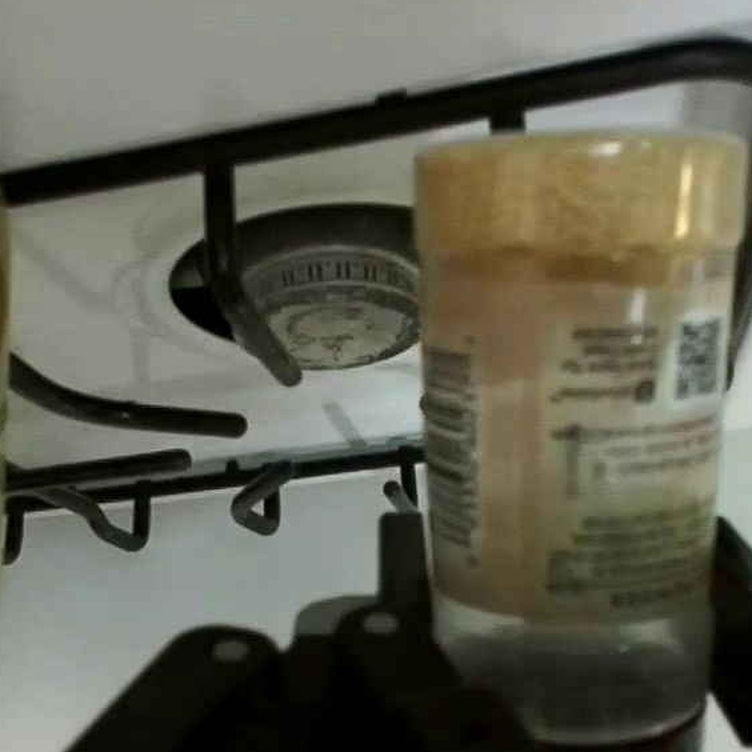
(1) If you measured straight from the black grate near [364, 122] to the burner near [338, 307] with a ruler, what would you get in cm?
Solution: 10.4 cm.
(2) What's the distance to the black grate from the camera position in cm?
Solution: 17.8 cm.
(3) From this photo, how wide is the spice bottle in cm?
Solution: 3.9 cm.
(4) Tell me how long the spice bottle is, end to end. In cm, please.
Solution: 7.8 cm.
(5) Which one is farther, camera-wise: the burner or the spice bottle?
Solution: The burner.
